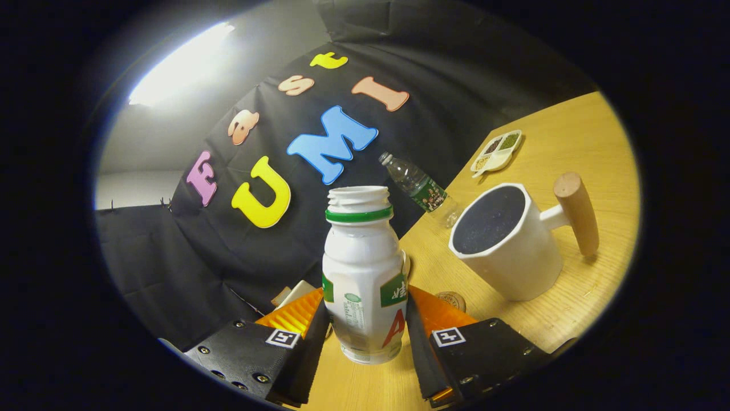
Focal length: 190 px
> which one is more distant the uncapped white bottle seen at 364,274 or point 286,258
point 286,258
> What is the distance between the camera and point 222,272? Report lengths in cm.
72.8 cm
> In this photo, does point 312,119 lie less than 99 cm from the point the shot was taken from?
yes
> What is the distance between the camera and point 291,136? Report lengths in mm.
705 mm
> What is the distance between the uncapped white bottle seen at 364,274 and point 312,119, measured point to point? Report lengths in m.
0.832 m
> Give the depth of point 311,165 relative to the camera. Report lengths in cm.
71.8 cm
